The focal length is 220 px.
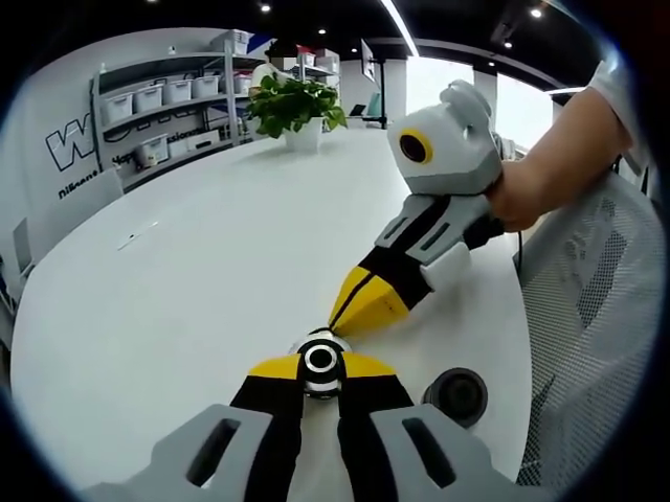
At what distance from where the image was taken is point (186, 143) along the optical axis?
1.780 metres

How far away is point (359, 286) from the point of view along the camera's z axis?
0.468 feet

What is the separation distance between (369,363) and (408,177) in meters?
0.129

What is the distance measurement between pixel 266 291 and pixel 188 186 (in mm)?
511

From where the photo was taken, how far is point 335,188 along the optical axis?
0.398m

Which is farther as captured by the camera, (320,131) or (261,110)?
(320,131)

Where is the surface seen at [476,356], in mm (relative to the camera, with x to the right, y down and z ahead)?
(112, 78, 131)

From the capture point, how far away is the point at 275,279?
0.680 feet

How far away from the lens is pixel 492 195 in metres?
0.125

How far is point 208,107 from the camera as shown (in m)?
1.945

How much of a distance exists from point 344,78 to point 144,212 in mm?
5454

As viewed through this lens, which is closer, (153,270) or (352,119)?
(153,270)

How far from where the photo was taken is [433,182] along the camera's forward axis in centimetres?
13.7

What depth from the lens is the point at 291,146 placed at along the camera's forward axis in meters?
0.743

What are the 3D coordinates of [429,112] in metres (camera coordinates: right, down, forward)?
(0.061, -0.088, 0.107)

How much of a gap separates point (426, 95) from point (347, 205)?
515.4 centimetres

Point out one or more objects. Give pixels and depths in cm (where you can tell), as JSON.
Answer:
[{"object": "small metal wheel", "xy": [320, 358], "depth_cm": 12.4}, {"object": "mesh chair", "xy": [592, 314]}]

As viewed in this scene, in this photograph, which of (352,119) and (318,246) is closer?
(318,246)
